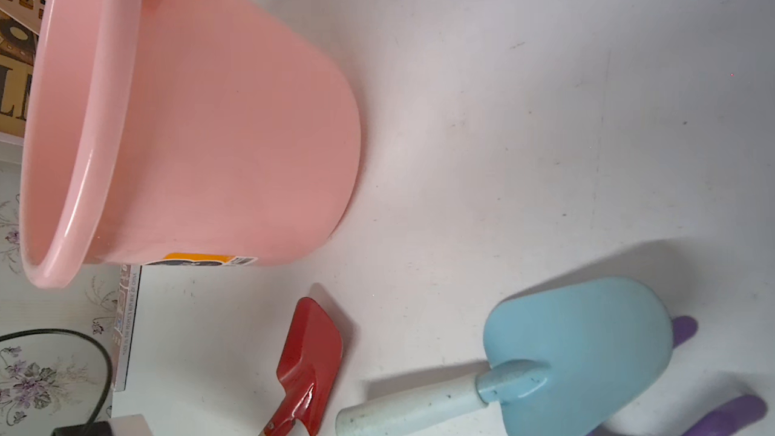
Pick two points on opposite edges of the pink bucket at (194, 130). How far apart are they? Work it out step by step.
Physical span ≈ 24.6 cm
Edge pixels: (32, 87), (358, 114)
Span in pixels = √((358 - 32)² + (114 - 87)²) = 327 px
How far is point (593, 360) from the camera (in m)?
0.179
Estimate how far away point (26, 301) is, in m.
0.662
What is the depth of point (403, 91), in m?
0.291
